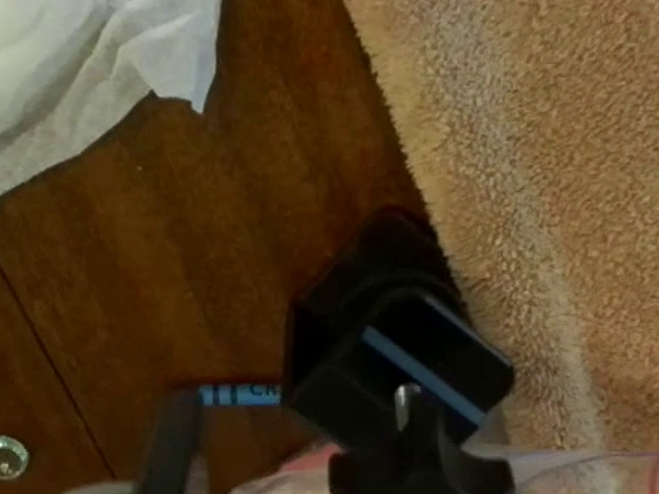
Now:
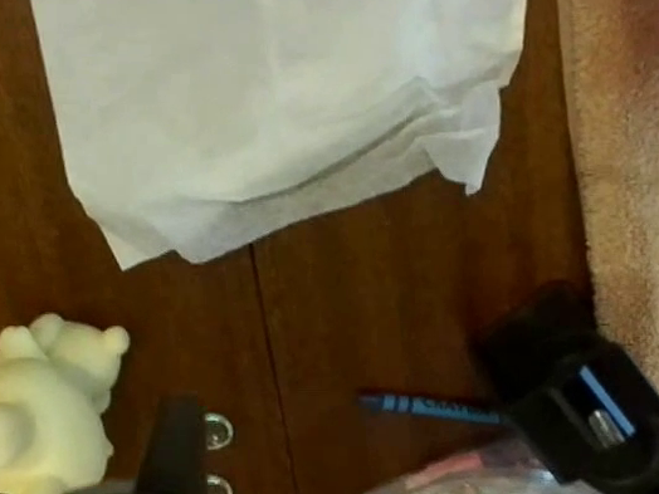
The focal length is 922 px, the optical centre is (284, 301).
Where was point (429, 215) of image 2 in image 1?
[189, 149]
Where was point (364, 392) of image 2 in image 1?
[176, 387]
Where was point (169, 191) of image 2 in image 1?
out of view
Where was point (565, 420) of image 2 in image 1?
[368, 402]
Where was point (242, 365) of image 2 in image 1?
[18, 374]
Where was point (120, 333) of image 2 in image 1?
out of view
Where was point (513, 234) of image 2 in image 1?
[308, 155]
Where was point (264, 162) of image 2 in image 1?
out of view
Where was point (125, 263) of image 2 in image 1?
out of view
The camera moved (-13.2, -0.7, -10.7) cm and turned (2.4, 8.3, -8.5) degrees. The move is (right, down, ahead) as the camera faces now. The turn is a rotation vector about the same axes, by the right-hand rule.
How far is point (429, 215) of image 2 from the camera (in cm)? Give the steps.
In image 1: (189, 149)
Lens distortion: small
Without the rotation = (189, 149) rotated by (-2.4, -8.3, 8.5) degrees = (74, 163)
Disparity in x = 74 − 429 = -355 px
Pixels from centre = 74 − 284 = -210 px
Depth = (focal length × move right − pixels from centre × move ahead) ÷ disparity = (922 × (-13.2) − (-210) × (-10.7)) ÷ (-355) = (-12170.4 − 2247) ÷ (-355) = -14417.4 ÷ (-355) = 40.6 cm
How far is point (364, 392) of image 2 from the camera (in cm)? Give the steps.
In image 1: (176, 387)
Lens distortion: small
Without the rotation = (176, 387) rotated by (-2.4, -8.3, 8.5) degrees = (22, 402)
Disparity in x = 22 − 364 = -342 px
Pixels from centre = 22 − 284 = -262 px
Depth = (focal length × move right − pixels from centre × move ahead) ÷ disparity = (922 × (-13.2) − (-262) × (-10.7)) ÷ (-342) = (-12170.4 − 2803.4) ÷ (-342) = -14973.8 ÷ (-342) = 43.8 cm
